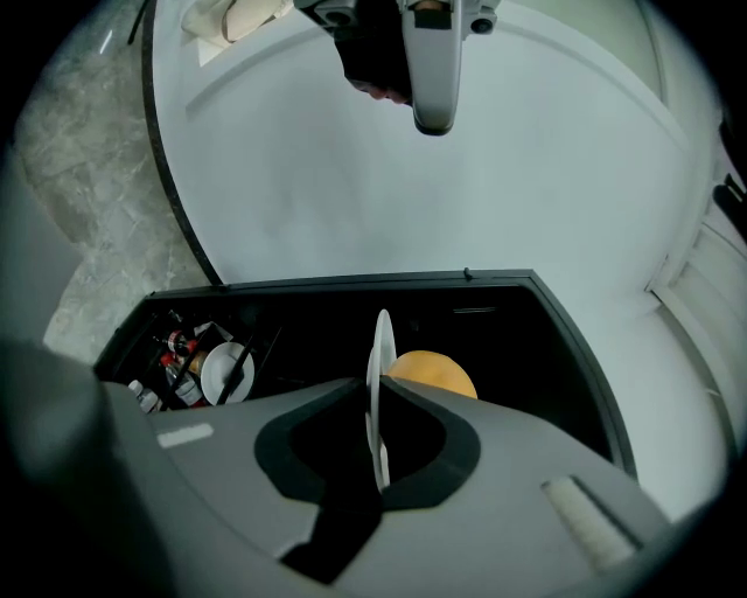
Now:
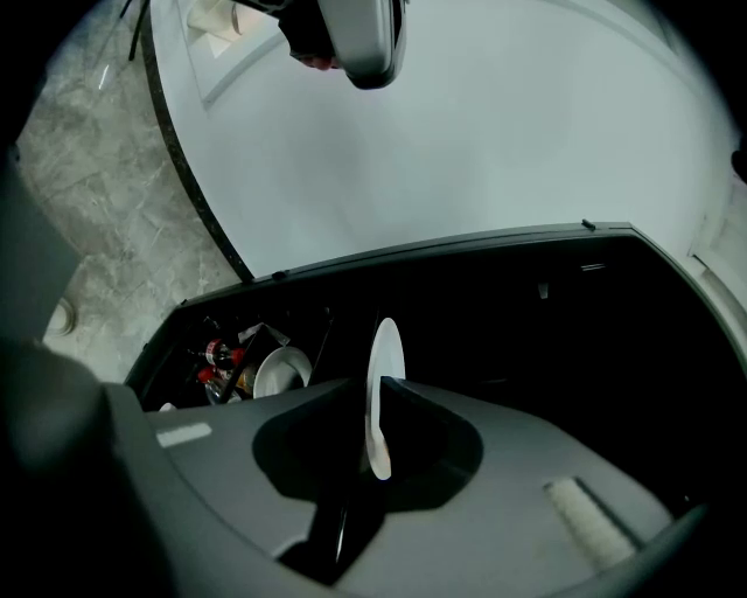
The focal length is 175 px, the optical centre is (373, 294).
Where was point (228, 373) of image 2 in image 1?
[184, 359]
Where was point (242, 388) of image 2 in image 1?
[194, 372]
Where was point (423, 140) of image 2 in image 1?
[364, 174]
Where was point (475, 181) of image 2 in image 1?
[409, 213]
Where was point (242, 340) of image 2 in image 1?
[196, 333]
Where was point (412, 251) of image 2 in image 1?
[305, 286]
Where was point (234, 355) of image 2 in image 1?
[189, 345]
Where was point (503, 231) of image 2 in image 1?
[376, 276]
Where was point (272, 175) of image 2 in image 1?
[237, 188]
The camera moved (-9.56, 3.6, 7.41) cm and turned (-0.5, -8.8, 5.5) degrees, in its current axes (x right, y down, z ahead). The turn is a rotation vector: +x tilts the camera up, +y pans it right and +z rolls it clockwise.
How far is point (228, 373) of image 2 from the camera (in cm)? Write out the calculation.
Match in image 1: (184, 359)
Lens distortion: too large to triangulate
Estimated depth ≈ 24.9 cm
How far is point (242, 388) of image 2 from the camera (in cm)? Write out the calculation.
Match in image 1: (194, 372)
Lens distortion: too large to triangulate
Estimated depth ≈ 27.9 cm
